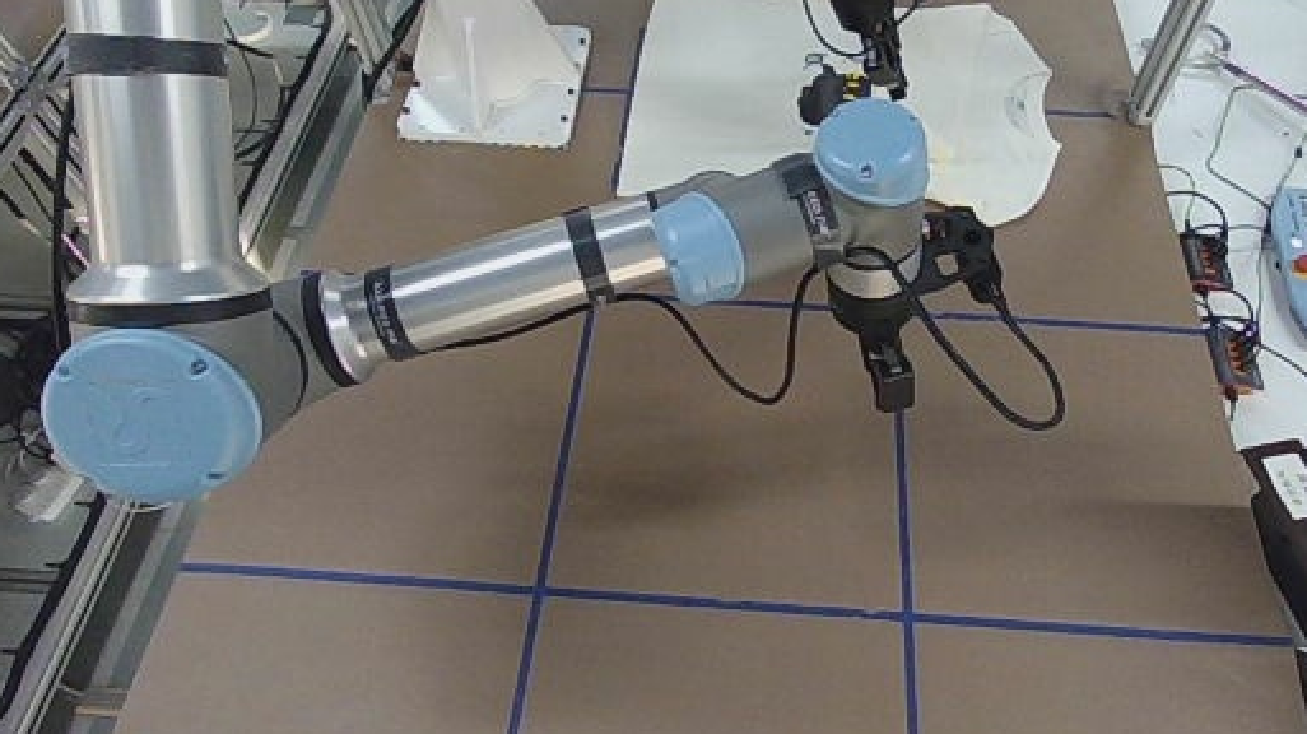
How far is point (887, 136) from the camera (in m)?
0.616
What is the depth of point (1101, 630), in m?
1.000
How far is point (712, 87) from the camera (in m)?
1.489
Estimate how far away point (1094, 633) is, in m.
0.999
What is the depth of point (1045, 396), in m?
1.168
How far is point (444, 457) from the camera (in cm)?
111.5
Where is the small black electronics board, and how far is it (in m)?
(1206, 253), 1.375 m
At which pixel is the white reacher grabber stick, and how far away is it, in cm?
(1214, 47), 170.8 cm
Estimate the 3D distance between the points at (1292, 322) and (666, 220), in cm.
111.3
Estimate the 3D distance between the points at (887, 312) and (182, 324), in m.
0.493
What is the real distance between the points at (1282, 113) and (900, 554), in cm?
112.5
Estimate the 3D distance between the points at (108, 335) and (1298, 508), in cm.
120.7
